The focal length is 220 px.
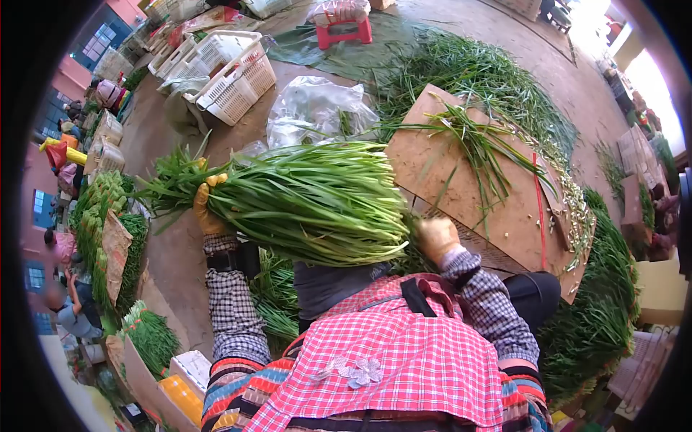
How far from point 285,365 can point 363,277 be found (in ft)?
0.92

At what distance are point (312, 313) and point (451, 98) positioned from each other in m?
0.67

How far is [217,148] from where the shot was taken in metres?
1.04

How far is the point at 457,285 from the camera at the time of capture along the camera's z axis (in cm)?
39.3

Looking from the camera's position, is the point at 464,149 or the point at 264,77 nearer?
the point at 464,149

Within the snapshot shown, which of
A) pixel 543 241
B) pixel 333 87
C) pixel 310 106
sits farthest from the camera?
pixel 310 106

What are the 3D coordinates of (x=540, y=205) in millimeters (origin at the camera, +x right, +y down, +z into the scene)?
(527, -56, 474)

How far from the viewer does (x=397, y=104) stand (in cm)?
95.4

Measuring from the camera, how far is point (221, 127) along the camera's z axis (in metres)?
1.04

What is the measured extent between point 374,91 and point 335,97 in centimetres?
22.3

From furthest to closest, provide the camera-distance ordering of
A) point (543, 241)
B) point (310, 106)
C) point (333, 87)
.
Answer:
point (310, 106) > point (333, 87) > point (543, 241)

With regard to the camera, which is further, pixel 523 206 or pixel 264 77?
pixel 264 77

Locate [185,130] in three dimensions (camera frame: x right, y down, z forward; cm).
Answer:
(-106.4, -58.5, 96.1)

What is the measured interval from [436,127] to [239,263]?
561 mm

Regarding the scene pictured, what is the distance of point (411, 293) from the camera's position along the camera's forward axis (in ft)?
1.18

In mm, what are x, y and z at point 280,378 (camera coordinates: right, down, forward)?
(-86, 170, 191)

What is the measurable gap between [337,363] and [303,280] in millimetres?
267

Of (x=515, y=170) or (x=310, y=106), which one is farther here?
(x=310, y=106)

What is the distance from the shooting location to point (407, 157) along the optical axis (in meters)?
0.51

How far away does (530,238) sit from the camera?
0.47 metres

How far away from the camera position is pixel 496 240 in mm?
474

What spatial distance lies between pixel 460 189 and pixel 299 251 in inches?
15.47

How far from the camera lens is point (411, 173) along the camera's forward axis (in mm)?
507
